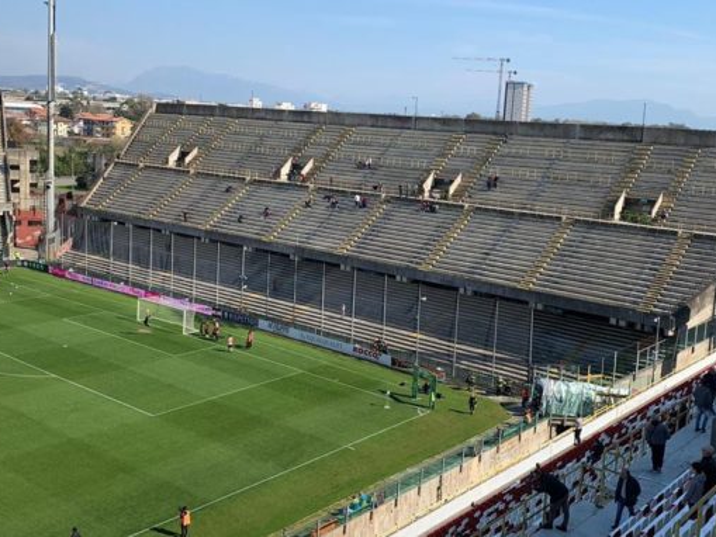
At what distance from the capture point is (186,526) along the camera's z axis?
2216 centimetres

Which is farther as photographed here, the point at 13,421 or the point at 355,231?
the point at 355,231

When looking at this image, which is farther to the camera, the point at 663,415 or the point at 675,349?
the point at 675,349

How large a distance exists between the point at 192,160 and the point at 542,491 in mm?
51001

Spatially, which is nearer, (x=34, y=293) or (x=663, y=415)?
(x=663, y=415)

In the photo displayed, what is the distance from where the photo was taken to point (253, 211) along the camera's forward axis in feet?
176

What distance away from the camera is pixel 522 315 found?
3950 cm

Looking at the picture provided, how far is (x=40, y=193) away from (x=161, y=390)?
155 ft

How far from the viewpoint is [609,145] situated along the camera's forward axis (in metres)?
48.5

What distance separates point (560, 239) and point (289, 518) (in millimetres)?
23554

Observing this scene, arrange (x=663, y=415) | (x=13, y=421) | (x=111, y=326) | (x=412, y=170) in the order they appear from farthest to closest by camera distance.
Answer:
(x=412, y=170)
(x=111, y=326)
(x=13, y=421)
(x=663, y=415)

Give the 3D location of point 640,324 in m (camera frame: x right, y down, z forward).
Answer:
(12.02, 2.36, 35.80)

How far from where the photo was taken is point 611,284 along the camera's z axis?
38041mm

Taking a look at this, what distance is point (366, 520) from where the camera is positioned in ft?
69.0

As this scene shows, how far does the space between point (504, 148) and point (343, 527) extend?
35.5 meters

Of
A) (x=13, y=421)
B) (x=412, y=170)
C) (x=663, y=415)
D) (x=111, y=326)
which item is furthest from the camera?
(x=412, y=170)

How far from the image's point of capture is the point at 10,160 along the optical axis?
208ft

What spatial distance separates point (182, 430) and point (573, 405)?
13.8 m

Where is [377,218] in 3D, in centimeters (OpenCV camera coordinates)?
(114, -288, 4902)

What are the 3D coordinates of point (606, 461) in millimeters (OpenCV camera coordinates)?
(6147, 4774, 20821)

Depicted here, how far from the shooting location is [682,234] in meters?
39.4

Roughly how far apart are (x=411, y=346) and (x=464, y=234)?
7.52 meters

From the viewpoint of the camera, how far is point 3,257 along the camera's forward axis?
197ft
